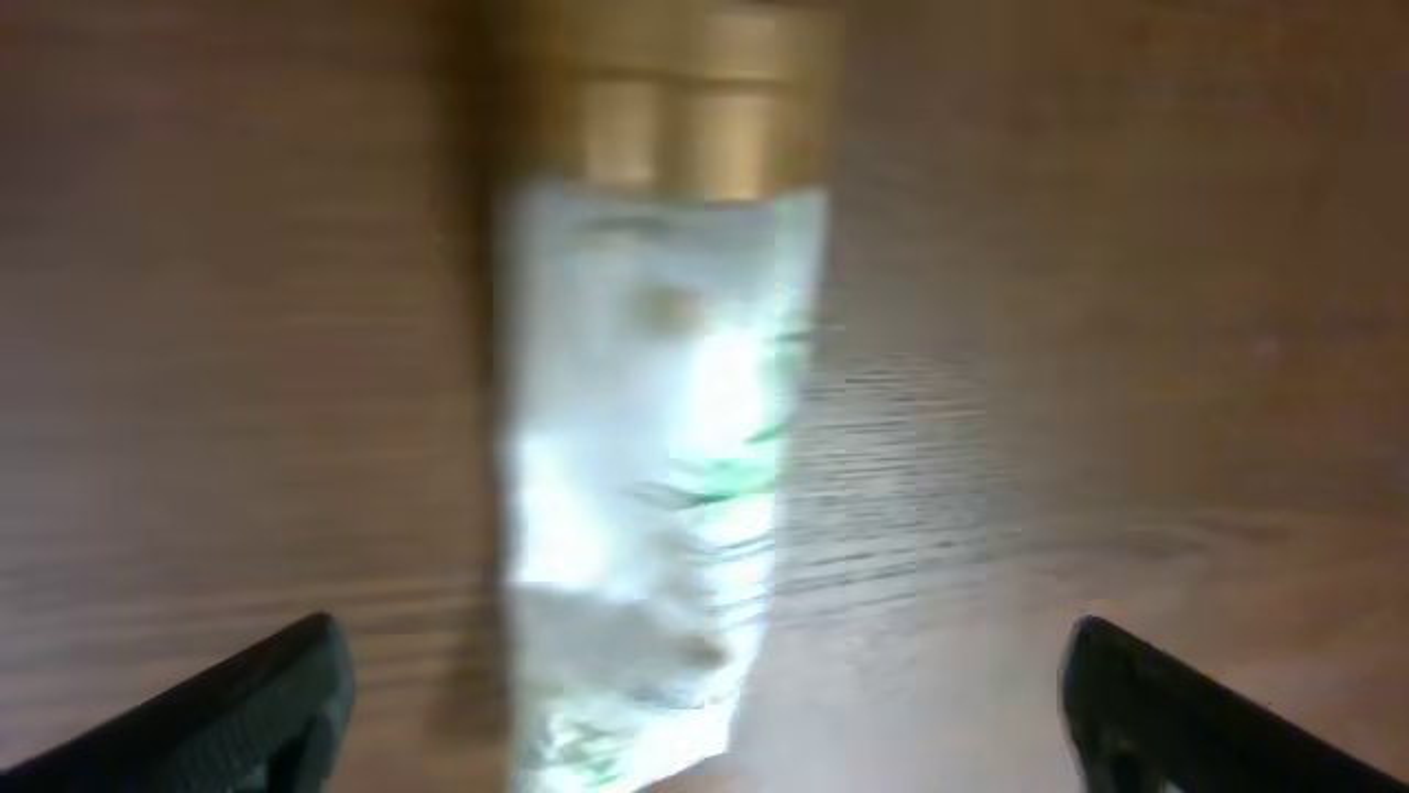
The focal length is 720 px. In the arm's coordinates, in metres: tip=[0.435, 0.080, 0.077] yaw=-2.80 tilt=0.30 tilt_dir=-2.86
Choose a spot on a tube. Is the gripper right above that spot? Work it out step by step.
Tube: pixel (650, 465)
Going straight down, the gripper lands at: (594, 392)
Offset right in the picture ~ 0.013 m
Offset up in the picture ~ -0.022 m
Picture right, in the arm's axes = (cos(yaw), sin(yaw)) = (cos(-2.80), sin(-2.80)) = (-0.942, -0.335)
Picture up, in the arm's axes = (-sin(yaw), cos(yaw)) = (0.335, -0.942)
Move = offset right * picture right + offset up * picture up = 0.013 * (-0.942, -0.335) + (-0.022) * (0.335, -0.942) = (-0.020, 0.016) m
Target = tip + move = (0.435, 0.080) + (-0.020, 0.016) = (0.415, 0.096) m
Length of the move = sqrt((-0.020)**2 + 0.016**2) = 0.026 m
Lined up (within 0.02 m)? 0.026 >= 0.02, so no
